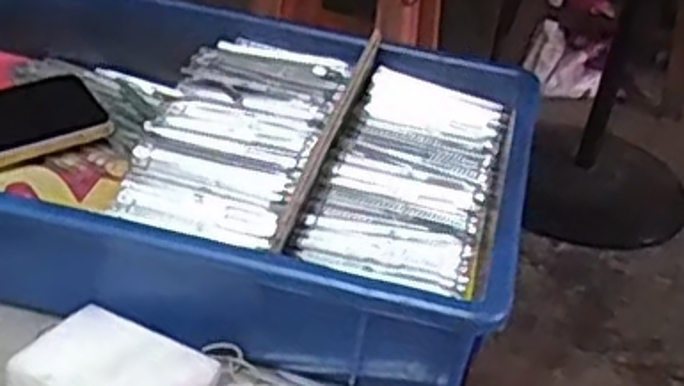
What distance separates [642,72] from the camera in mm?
2169

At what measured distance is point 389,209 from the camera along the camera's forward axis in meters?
0.556

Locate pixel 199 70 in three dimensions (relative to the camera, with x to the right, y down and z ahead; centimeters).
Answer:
(-9.5, -8.2, 66.9)

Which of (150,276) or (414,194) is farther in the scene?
(414,194)

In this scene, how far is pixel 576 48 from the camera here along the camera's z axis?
6.980 ft

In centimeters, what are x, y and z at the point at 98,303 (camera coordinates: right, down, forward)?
(-12.7, 5.8, 51.9)

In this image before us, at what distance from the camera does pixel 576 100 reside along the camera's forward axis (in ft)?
6.906

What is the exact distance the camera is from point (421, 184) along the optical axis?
0.579m

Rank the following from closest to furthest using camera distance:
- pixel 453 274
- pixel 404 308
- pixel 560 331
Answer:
pixel 404 308 < pixel 453 274 < pixel 560 331

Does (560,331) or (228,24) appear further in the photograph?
(560,331)

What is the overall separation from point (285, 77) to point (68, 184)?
0.156 meters

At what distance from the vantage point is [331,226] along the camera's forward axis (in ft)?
1.769

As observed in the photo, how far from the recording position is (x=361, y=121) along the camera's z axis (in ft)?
2.095

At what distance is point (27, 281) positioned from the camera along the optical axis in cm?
51.9

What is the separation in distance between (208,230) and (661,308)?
118.7cm

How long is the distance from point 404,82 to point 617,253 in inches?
44.14

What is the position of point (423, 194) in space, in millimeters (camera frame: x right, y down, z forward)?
(47, 1, 570)

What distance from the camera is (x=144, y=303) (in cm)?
51.6

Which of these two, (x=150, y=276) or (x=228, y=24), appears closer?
(x=150, y=276)

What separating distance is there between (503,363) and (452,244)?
0.997 m

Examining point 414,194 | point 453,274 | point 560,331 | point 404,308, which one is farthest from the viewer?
point 560,331

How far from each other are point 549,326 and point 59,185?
108.1 centimetres
